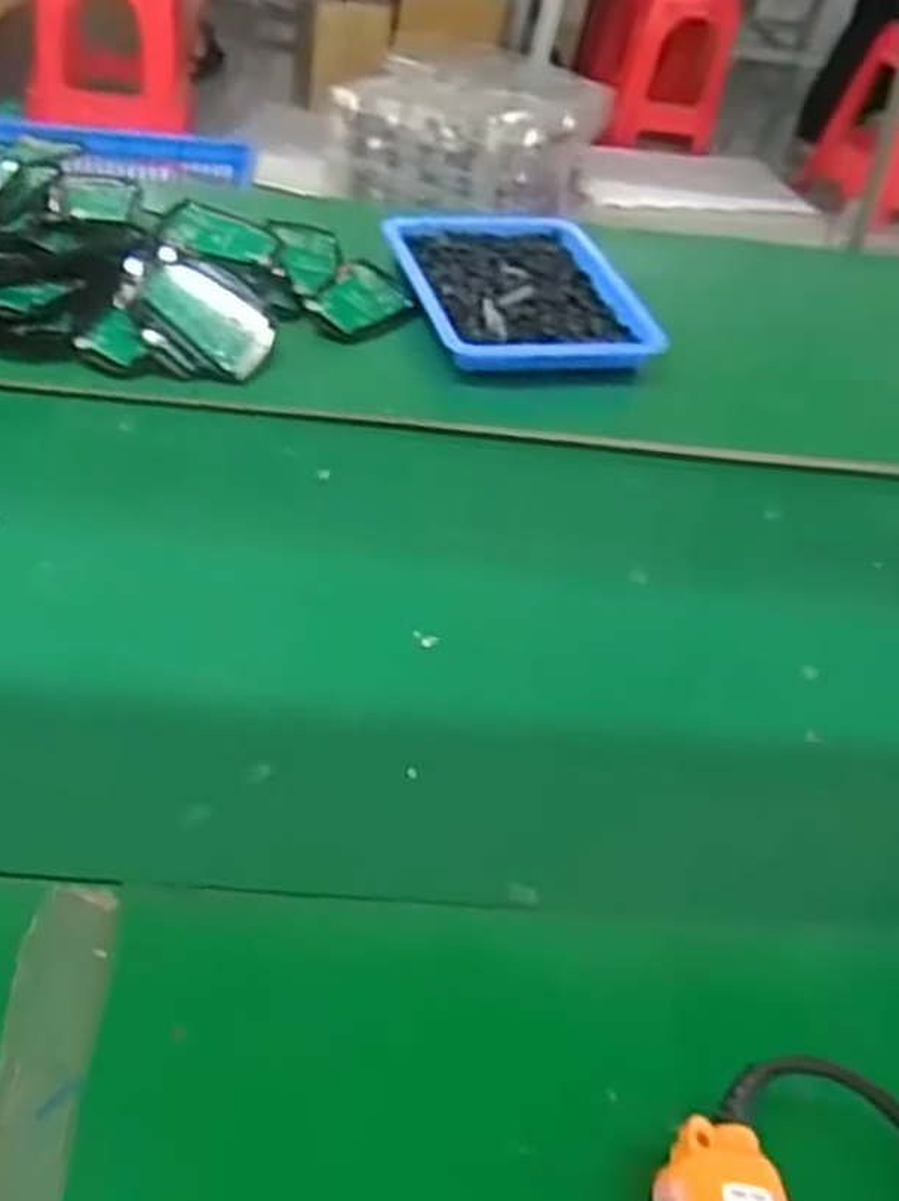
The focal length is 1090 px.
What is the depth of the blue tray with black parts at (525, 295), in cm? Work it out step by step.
Opposite edges: (383, 223), (666, 348)
Actual size ≈ 25.2 cm
Size in pixels = √((666 - 383)² + (348 - 223)²) = 309 px
Depth = focal length · actual size / size in pixels = 1090 · 25.2 / 309 = 88.9 cm
